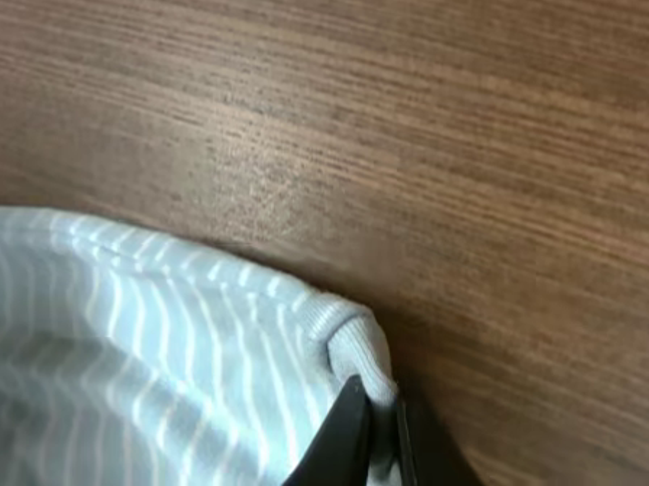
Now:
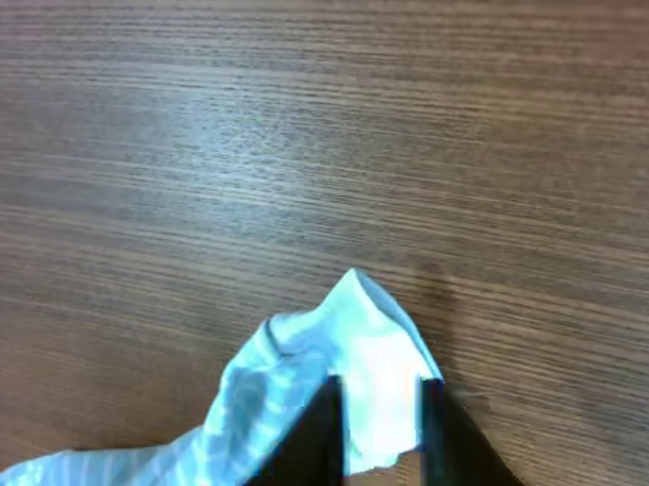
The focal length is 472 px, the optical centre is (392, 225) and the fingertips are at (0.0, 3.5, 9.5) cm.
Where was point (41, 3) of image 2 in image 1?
out of view
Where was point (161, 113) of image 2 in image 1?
[142, 144]
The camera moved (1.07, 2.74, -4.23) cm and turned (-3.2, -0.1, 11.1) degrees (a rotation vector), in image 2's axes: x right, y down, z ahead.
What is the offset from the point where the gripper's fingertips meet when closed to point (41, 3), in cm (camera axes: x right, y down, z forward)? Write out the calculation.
Same point in image 1: out of view, so can't triangulate
Estimated depth: about 20.1 cm
Right of the camera: about -15.2 cm
Down from the camera: about -9.6 cm
From the fingertips = (right, down, depth) - fingertips = (-15.2, -9.6, 20.1) - (0.0, 3.5, 9.5) = (-15.2, -13.1, 10.6) cm
If I closed now, would that point be between the fingertips? no
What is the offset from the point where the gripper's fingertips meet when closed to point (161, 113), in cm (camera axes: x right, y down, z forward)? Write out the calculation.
Same point in image 1: (142, 144)
Lens distortion: small
With the camera's turn undone = (142, 144) rotated by (3.2, 0.1, -11.1) degrees = (127, 167)
Disparity in y = 167 - 113 = 54 px
Pixels from centre = 167 - 225 = -58 px
Depth = (focal length * move down - pixels from centre * move ahead) / disparity = (472 * 2.74 - (-58) * (-4.23)) / 54 = (1293.28 - 245.34) / 54 = 1047.94 / 54 = 19.4 cm
Right of the camera = (x - centre x) * depth / focal length = (161 - 392) * 19.4 / 472 = -9.5 cm
Down from the camera = (y - centre y) * depth / focal length = (113 - 225) * 19.4 / 472 = -4.6 cm
From the fingertips = (right, down, depth) - fingertips = (-9.5, -4.6, 19.4) - (0.0, 3.5, 9.5) = (-9.5, -8.1, 9.9) cm
If I closed now, would that point be between the fingertips? no
